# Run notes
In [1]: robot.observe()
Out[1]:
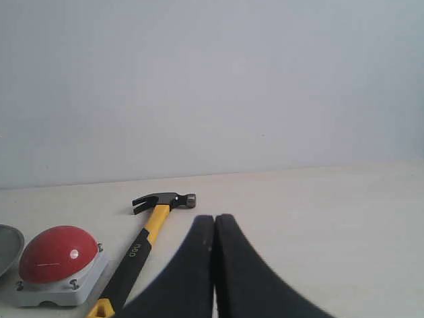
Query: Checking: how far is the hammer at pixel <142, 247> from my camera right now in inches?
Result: Depth: 18.3 inches.
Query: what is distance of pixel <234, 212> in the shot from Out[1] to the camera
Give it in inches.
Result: Approximately 22.5 inches.
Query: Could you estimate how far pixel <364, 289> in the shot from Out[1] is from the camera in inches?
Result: Pixel <364, 289> in the shot from Out[1] sits about 15.5 inches away.
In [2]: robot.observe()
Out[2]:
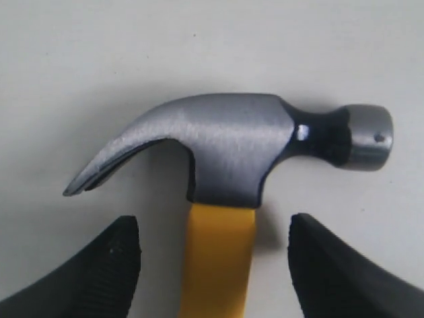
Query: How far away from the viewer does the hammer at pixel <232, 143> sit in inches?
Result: Estimated at 4.1 inches.
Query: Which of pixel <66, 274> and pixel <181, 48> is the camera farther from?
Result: pixel <181, 48>
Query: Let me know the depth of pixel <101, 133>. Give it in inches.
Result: 5.4 inches from the camera.
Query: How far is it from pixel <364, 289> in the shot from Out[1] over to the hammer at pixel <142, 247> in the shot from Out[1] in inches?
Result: My estimate is 11.2 inches.
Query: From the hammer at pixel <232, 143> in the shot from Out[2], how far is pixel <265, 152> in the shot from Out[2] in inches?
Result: Close to 0.4 inches.
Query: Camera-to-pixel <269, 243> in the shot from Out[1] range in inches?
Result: 19.1 inches.
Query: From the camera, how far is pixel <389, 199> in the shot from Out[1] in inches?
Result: I'd estimate 22.5 inches.
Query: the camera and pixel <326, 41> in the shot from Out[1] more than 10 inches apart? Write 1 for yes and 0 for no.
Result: 1
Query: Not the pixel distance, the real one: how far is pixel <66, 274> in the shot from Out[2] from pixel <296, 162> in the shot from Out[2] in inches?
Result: The distance is about 3.5 inches.
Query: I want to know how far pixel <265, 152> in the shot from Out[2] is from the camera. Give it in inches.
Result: The depth is 4.1 inches.
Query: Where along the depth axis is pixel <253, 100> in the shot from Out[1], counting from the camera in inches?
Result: I'd say 25.5 inches.
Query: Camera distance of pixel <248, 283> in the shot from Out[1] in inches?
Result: Approximately 3.0 inches.
